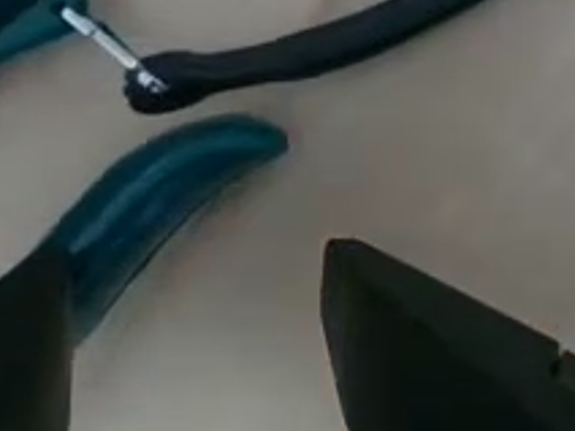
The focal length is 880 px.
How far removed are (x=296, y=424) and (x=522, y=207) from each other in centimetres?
4.2

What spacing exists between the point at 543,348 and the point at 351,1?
5.4 cm

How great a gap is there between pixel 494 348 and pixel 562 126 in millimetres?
45

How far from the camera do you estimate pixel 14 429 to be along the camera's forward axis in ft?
0.234

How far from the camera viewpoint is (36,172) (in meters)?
0.128

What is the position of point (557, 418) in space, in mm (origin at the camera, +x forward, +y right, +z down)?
(70, 19, 14)

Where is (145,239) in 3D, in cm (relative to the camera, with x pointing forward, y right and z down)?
(11.9, -1.9, 0.3)

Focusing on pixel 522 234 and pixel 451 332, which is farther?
pixel 522 234

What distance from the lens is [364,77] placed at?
119 millimetres

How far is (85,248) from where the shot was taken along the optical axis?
11.8 cm

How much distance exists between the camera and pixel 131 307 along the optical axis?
0.130 meters

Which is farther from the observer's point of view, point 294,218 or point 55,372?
point 294,218

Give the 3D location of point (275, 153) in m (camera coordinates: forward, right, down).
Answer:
(0.120, -0.002, -0.008)

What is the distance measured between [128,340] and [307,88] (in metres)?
0.045

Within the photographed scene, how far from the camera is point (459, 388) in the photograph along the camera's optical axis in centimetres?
7.9

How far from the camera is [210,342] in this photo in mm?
129

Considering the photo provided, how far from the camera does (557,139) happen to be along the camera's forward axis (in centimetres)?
11.7

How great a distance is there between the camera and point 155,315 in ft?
0.424

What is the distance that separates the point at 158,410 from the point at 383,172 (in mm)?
48
